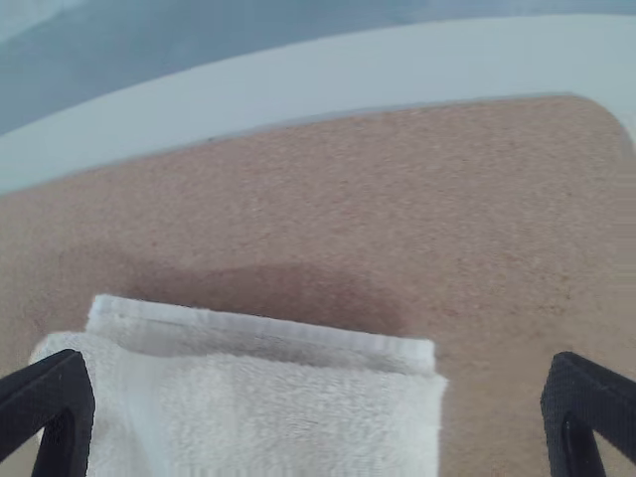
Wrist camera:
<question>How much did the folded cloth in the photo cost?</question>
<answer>I can't tell the cloth's price from the photo.</answer>
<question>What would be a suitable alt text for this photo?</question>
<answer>A folded white cloth lies on a speckled brown surface between two dark gripper fingers.</answer>
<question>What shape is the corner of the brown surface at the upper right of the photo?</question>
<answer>It is rounded.</answer>
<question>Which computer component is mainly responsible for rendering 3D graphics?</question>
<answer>The GPU</answer>
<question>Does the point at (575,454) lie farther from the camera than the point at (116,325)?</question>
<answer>nope</answer>
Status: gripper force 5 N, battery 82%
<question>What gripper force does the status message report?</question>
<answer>5 N</answer>
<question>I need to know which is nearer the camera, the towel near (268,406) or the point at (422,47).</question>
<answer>towel near (268,406)</answer>
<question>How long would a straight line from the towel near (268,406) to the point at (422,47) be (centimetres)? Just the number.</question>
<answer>21.5</answer>
